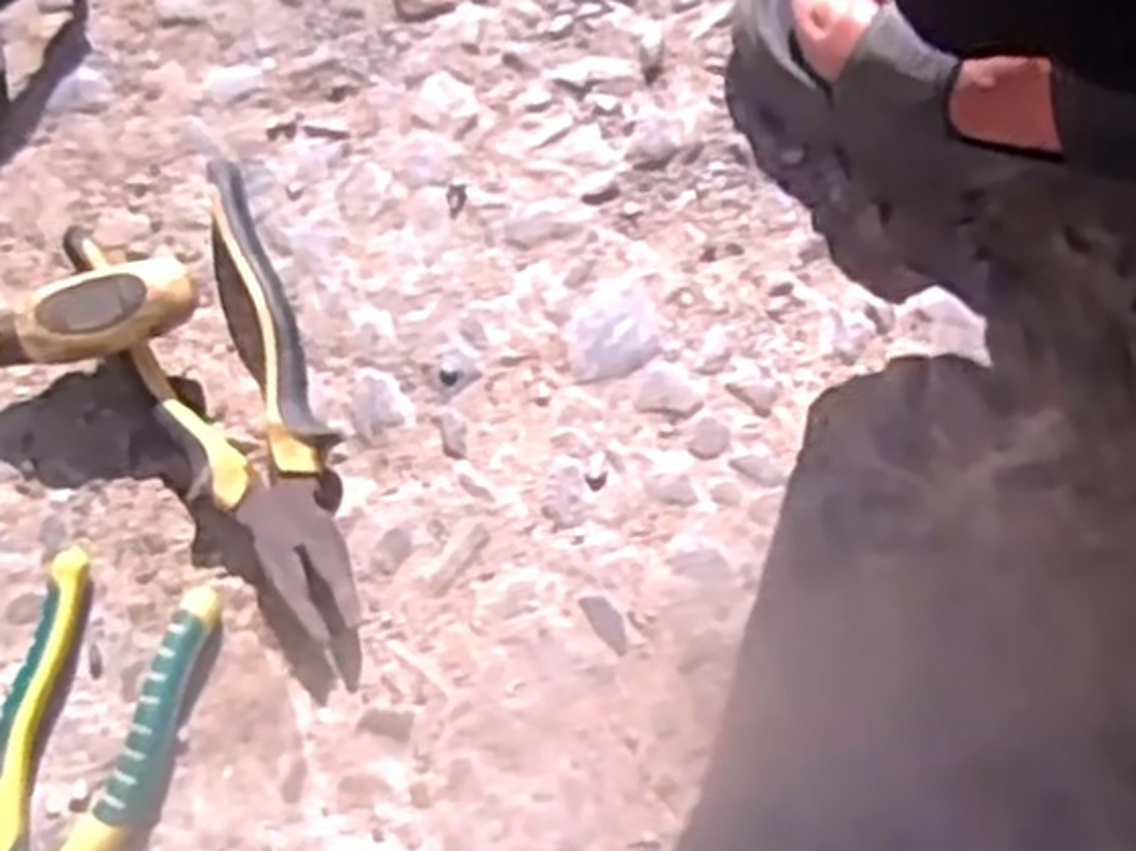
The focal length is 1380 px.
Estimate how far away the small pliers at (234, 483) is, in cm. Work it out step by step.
Edges: (214, 160), (355, 689)
Physical size parallel to the image plane ≈ 21.4 cm
Size in the image = √((355 - 214)² + (689 - 160)²) = 547 px
Distance = focal length · physical size / size in the image = 1380 · 21.4 / 547 = 54.0 cm
